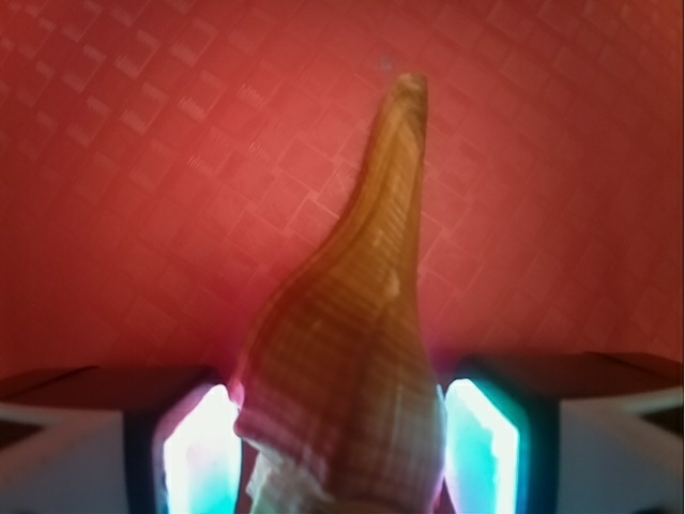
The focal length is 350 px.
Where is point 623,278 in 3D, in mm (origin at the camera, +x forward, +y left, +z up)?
(73, -66, -4)

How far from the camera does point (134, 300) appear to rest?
7.1 cm

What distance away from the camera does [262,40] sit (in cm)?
7.1

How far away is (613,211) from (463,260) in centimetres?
3.7

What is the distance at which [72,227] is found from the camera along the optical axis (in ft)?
0.232

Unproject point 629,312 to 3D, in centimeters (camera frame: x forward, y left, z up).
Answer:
(7.3, -6.8, -1.1)

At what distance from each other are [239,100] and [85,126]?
0.033 metres

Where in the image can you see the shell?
(354, 353)

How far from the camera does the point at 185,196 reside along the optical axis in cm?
7.1

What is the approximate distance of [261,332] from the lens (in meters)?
0.070

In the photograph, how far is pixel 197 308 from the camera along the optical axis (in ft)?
0.234

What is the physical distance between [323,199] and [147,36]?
5.2cm

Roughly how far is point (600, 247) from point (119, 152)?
10.5 centimetres

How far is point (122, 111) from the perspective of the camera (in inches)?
2.79

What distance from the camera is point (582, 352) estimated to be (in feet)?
0.239
